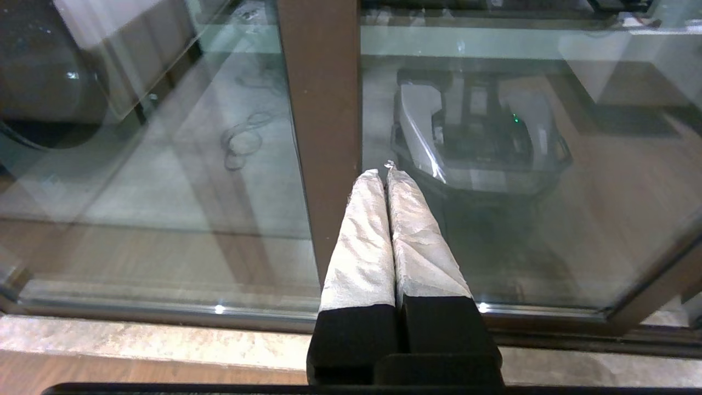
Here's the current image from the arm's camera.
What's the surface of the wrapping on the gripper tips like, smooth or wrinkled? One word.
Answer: Wrinkled
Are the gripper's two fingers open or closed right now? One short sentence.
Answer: The fingers are closed, or very nearly so.
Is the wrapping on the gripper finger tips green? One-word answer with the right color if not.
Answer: White
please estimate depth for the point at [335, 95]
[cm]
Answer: 23.0
